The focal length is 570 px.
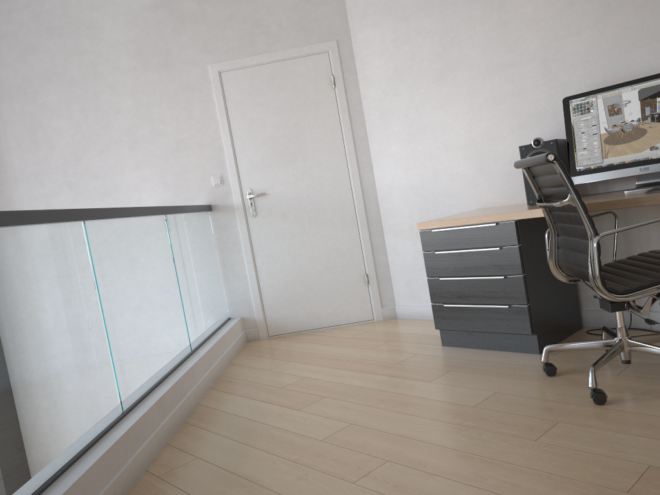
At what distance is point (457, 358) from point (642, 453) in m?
1.35

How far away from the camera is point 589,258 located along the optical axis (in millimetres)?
2181

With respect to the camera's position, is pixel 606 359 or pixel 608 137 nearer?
pixel 606 359

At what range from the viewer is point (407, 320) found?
4.26 metres

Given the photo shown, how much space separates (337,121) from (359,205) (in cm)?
66

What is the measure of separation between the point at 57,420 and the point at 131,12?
3371 mm

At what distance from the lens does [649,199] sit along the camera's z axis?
7.83 ft

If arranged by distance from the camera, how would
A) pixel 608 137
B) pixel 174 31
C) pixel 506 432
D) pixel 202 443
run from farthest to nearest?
pixel 174 31 > pixel 608 137 > pixel 202 443 > pixel 506 432

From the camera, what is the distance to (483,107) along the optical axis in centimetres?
354

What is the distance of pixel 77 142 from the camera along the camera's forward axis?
14.5 ft

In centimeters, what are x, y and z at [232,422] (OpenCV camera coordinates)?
(-47, 83, 272)

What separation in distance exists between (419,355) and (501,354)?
467 mm

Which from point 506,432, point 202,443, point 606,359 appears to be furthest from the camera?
point 202,443

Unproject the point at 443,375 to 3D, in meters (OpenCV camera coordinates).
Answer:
(0.57, 0.64, 2.87)

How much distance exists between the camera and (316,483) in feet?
6.48

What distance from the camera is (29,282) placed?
1944 millimetres

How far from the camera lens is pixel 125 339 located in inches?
102

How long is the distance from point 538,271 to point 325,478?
1.62 metres

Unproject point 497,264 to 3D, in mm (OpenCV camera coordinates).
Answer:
(873, 89, 2973)

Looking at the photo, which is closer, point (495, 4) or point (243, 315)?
point (495, 4)

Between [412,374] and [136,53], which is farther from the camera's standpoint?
[136,53]

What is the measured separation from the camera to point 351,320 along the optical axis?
4.41 meters

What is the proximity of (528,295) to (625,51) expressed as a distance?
1331mm
